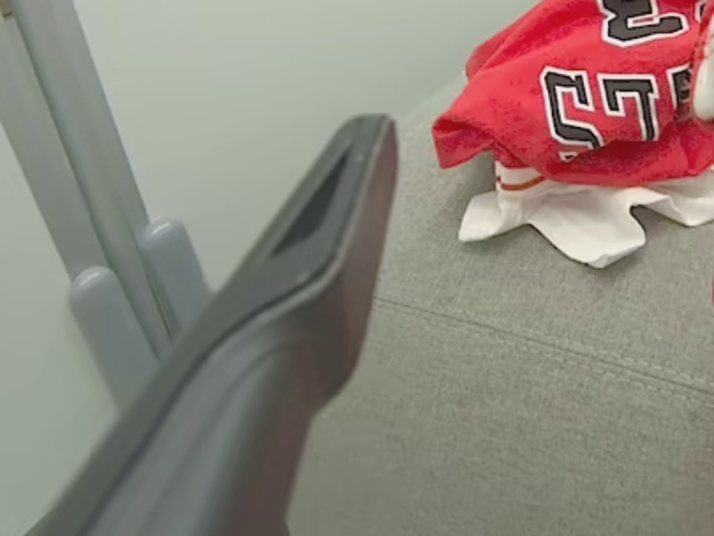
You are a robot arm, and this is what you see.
Query: How much extra depth does point <392, 531> have over point <533, 275>?
Result: around 78 millimetres
Query: camera to point <397, 416> longer than camera to point <96, 110>? Answer yes or no.
Result: no
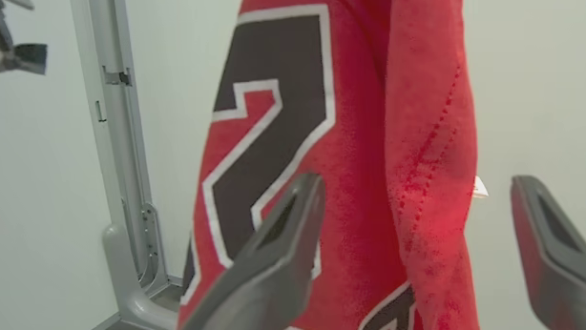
Query: How much extra depth does point <200, 48> have over point <495, 185>?
Result: around 182 millimetres
Query: camera to point <487, 126> longer than camera to point <31, 239>? Answer yes or no.
Result: no
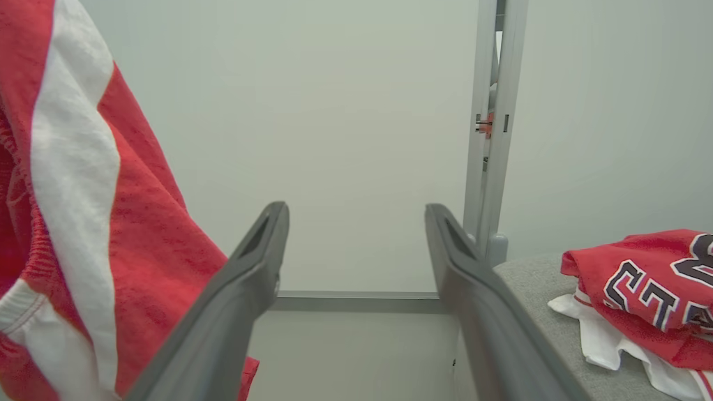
Query: How much extra depth does point <388, 297> have over point <441, 147>?
Result: around 142 millimetres
Query: camera to point <580, 122> longer than camera to point <416, 262>? Answer yes or no.
Result: no
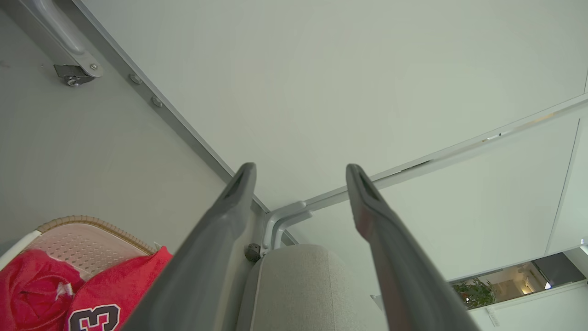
Query: How much extra depth does point <245, 146> have over point <343, 317>?
Result: around 213 millimetres
Query: camera to point <81, 162> longer than camera to point <472, 240>? Answer yes or no.
Result: no
